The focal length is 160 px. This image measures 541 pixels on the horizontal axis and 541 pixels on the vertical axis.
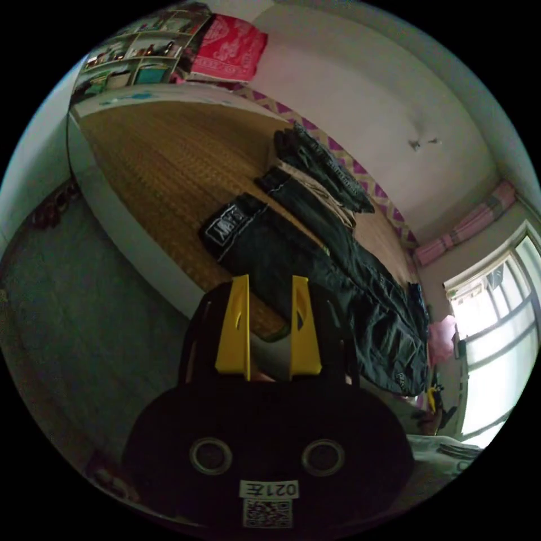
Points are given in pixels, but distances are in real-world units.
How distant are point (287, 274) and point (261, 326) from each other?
0.09 metres

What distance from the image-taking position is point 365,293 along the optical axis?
36.7cm

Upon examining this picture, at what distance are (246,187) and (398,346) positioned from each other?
0.60 meters

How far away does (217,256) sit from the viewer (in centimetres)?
18.9

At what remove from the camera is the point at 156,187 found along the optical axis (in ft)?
0.61

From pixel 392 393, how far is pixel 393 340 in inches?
7.11

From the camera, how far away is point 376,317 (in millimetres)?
332

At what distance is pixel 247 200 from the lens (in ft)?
0.81

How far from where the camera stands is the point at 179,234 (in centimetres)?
19.5

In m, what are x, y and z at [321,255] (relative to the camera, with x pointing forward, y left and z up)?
(0.303, -0.094, 0.039)

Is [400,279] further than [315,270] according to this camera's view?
Yes

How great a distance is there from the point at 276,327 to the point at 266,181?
31.0 centimetres

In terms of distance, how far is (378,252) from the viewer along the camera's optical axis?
0.66 m

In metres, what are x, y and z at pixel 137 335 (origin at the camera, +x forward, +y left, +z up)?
(0.597, 0.690, -0.303)

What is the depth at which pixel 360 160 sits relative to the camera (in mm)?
1426

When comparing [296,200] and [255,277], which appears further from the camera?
[296,200]

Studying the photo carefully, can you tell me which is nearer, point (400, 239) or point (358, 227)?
point (358, 227)

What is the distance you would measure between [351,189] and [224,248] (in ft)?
1.56

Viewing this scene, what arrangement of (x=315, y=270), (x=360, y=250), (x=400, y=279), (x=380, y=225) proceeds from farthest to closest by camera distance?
(x=380, y=225) > (x=400, y=279) > (x=360, y=250) > (x=315, y=270)

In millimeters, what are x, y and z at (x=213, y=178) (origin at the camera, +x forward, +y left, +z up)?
(260, 115, 184)

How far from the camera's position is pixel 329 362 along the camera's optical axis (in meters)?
0.06

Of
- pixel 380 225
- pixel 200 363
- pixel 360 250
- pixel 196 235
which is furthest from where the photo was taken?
pixel 380 225

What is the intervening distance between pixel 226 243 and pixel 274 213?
0.12 meters
